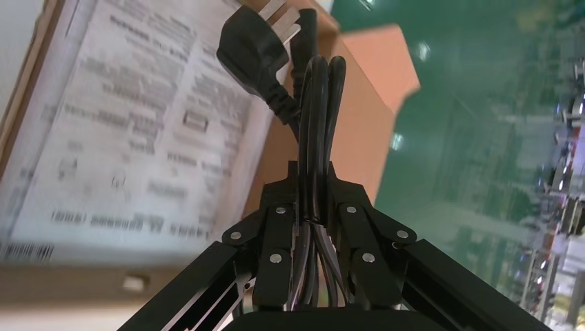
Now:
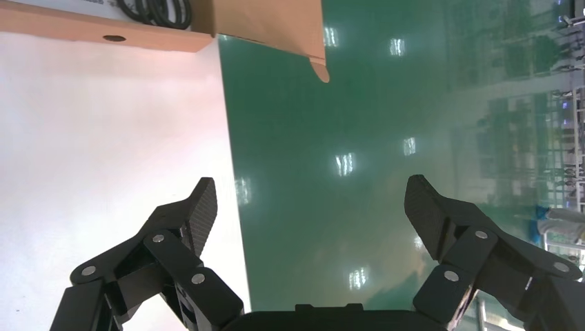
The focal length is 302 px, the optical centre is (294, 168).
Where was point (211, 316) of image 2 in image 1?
on the gripper
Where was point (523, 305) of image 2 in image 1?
on the gripper
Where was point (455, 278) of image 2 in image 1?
on the gripper
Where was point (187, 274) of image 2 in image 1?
on the gripper
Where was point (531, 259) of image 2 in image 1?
on the gripper
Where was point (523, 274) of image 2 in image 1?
on the gripper
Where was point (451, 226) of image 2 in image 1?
on the gripper
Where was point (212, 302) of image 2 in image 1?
on the gripper
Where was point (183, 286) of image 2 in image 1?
on the gripper
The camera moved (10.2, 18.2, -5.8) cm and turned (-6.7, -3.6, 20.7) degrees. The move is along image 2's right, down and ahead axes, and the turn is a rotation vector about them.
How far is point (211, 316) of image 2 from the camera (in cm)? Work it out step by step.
Match in image 1: it moves with the camera, so can't triangulate
Estimated depth ≈ 7.0 cm
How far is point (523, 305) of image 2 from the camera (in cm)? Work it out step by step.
Match in image 1: it moves with the camera, so can't triangulate
Estimated depth ≈ 9.2 cm
